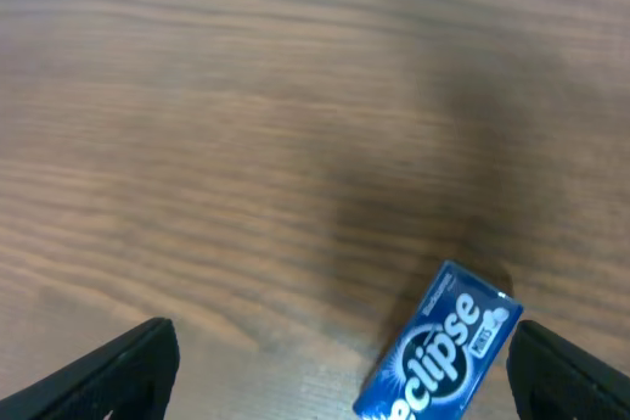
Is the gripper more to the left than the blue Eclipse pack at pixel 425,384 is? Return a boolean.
true
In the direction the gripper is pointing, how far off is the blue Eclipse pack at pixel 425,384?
roughly 0.040 meters
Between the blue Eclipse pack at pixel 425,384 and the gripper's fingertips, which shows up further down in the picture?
the blue Eclipse pack at pixel 425,384
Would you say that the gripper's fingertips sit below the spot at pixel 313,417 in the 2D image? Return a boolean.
false
